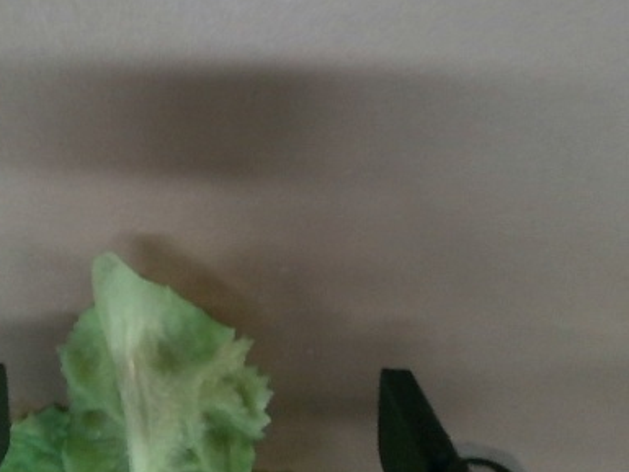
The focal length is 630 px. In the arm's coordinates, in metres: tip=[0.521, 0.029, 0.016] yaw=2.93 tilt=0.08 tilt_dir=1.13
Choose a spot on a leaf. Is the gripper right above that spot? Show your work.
Leaf: pixel (147, 423)
Spot straight below the gripper: (200, 379)
Gap right in the picture ≈ -0.014 m
Gap up in the picture ≈ -0.011 m
Picture right, in the arm's axes = (cos(yaw), sin(yaw)) = (cos(2.93), sin(2.93)) = (-0.978, 0.210)
Picture up, in the arm's axes = (-sin(yaw), cos(yaw)) = (-0.210, -0.978)
Move = gap right × picture right + gap up × picture up = -0.014 × (-0.978, 0.210) + (-0.011) × (-0.210, -0.978) = (0.016, 0.008) m
Target = tip + move = (0.521, 0.029) + (0.016, 0.008) = (0.537, 0.037) m
Length of the move = √(0.016² + 0.008²) = 0.018 m
Lined up (within 0.02 m)? 0.018 < 0.02, so yes
